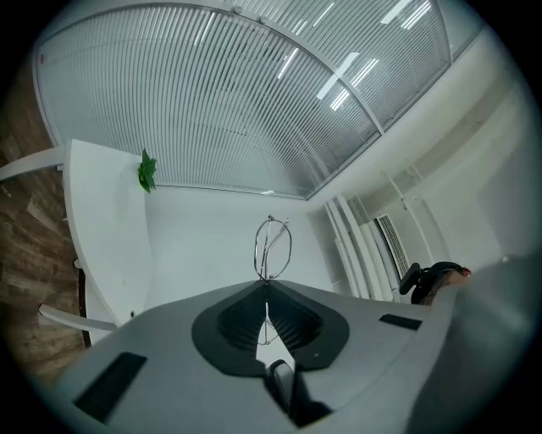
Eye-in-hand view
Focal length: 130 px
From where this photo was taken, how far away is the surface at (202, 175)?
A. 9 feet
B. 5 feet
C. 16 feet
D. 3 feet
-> D
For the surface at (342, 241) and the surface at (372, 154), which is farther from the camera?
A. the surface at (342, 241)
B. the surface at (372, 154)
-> A
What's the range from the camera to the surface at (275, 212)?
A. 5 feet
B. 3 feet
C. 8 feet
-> A
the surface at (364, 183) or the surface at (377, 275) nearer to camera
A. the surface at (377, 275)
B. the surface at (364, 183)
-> A
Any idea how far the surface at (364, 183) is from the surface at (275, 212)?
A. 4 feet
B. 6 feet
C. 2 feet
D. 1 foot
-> A
